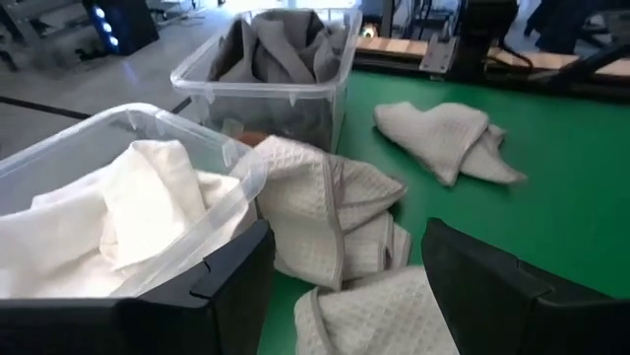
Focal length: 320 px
lateral correction for the white towel seen at (327, 197): Left 0.4 cm.
the white towel seen at (327, 197) camera depth: 23.5 cm.
